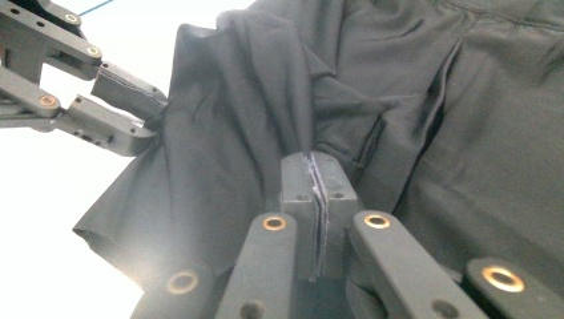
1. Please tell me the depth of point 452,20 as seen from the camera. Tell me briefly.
Roughly 20.2 cm.
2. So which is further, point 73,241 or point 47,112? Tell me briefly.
It would be point 73,241.
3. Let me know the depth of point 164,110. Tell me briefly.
17.0 cm.
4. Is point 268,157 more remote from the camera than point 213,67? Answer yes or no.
no
